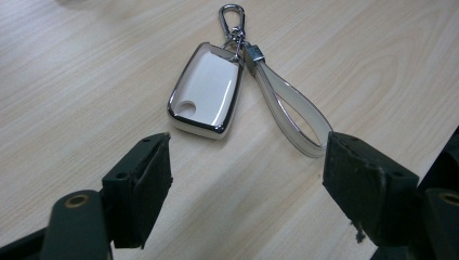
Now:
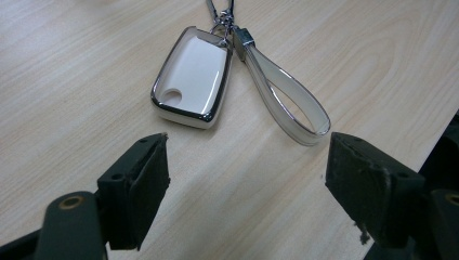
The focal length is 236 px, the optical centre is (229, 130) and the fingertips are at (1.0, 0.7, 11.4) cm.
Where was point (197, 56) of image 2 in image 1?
[210, 71]
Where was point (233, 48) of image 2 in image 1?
[244, 63]
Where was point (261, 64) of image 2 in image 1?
[270, 79]
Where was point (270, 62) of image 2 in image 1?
[278, 77]
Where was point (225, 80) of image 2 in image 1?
[237, 94]
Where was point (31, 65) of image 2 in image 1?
[56, 75]
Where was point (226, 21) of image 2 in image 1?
[237, 38]
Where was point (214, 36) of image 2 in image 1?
[226, 51]
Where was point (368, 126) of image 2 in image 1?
[371, 139]
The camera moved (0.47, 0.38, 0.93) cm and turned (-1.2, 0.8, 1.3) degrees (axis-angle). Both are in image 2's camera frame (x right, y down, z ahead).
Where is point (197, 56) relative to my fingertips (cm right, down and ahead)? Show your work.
Same point in image 1: (210, 71)
Lens distortion: small
Corrected for the turn = (210, 71) rotated by (1.2, -0.8, -1.3) degrees = (205, 66)
Shift in y = 66 - 56 = 10 px
Pixels from centre = 66 - 130 = -64 px
Depth = (focal length * move down - pixels from centre * move ahead) / shift = (236 * 0.38 - (-64) * 0.93) / 10 = (89.68 - (-59.52)) / 10 = 149.2 / 10 = 14.9 cm
Right of the camera = (x - centre x) * depth / focal length = (197 - 229) * 14.9 / 236 = -2.0 cm
Down from the camera = (y - centre y) * depth / focal length = (56 - 130) * 14.9 / 236 = -4.7 cm
Offset = (right, down, depth) - fingertips = (-2.0, -4.7, 14.9) - (1.0, 0.7, 11.4) = (-3.0, -5.4, 3.5) cm
Would closing now pinch that exact spot? no
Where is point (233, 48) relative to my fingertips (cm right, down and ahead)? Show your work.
Same point in image 1: (244, 63)
Lens distortion: small
Corrected for the turn = (244, 63) rotated by (1.2, -0.8, -1.3) degrees = (239, 57)
Shift in y = 57 - 48 = 9 px, too small to triangulate
Estimated depth ≈ 16.9 cm
Right of the camera = (x - centre x) * depth / focal length = (233 - 229) * 16.9 / 236 = 0.3 cm
Down from the camera = (y - centre y) * depth / focal length = (48 - 130) * 16.9 / 236 = -5.9 cm
Offset = (right, down, depth) - fingertips = (0.3, -5.9, 16.9) - (1.0, 0.7, 11.4) = (-0.7, -6.6, 5.5) cm
Would closing now pinch that exact spot? no
